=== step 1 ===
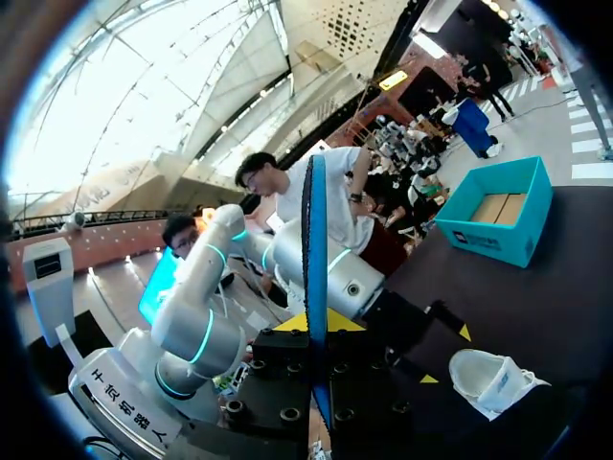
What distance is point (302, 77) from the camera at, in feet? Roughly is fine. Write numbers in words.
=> sixteen feet
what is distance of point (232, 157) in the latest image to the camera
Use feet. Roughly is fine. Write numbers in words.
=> nineteen feet
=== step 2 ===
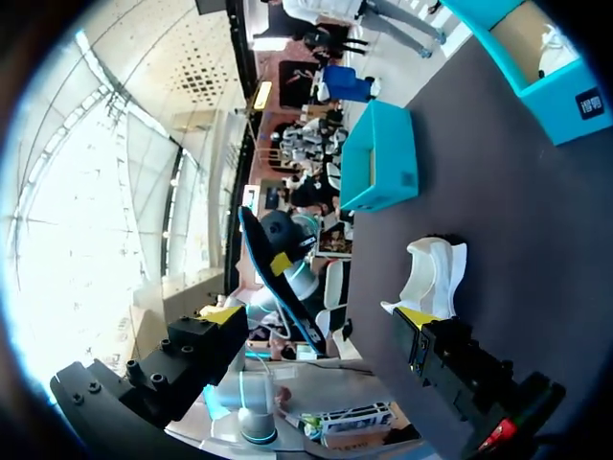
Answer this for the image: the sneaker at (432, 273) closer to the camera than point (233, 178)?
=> yes
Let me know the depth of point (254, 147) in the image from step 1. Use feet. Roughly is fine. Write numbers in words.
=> twenty feet
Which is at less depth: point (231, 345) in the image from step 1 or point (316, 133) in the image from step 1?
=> point (231, 345) in the image from step 1
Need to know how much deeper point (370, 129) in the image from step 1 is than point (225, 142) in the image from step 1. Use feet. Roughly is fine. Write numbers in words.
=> five feet
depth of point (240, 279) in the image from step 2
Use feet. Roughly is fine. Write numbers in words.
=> twenty-four feet
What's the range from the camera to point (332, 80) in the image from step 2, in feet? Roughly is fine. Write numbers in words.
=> eight feet
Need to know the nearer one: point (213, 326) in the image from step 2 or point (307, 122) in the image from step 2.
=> point (213, 326) in the image from step 2
